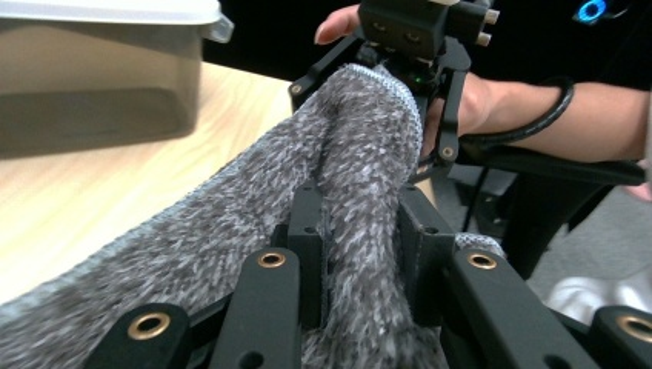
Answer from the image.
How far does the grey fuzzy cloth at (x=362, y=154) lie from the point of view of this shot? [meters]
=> 0.095 m
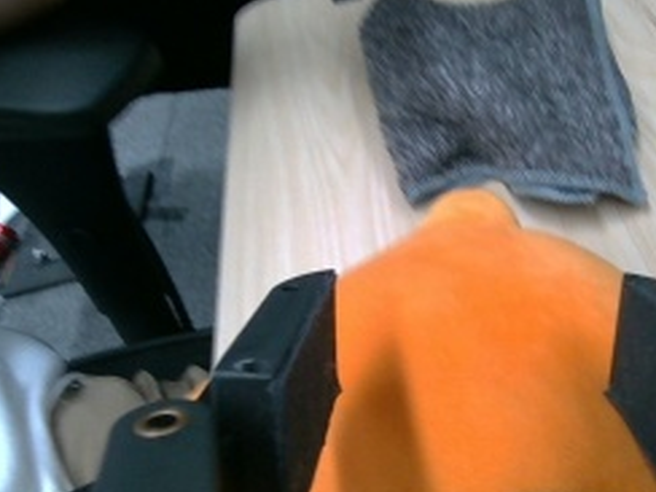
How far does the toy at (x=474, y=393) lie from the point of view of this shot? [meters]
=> 0.101 m
